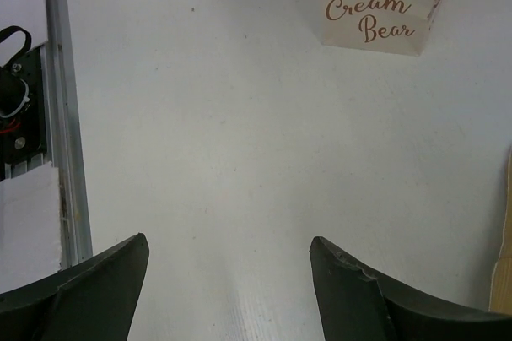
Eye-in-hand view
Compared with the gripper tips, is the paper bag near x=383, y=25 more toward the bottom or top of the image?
top
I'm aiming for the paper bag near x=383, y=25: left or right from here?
right
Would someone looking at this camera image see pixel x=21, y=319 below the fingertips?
yes
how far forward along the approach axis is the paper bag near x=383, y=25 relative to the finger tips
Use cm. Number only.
27.9
